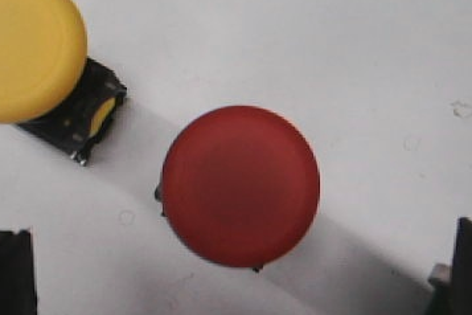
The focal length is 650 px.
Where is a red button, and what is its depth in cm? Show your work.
Position in the image: (239, 170)
Endpoints: (240, 106), (240, 266)
Size in pixels = 266 - 106 = 160 px
Physical size ~ 3.9 cm
Depth = focal length * physical size / size in pixels = 650 * 3.9 / 160 = 15.8 cm
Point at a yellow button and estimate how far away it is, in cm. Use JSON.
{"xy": [8, 32], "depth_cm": 15.9}
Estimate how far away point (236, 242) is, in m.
0.152
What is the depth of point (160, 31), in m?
0.240
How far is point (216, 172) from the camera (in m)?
0.155
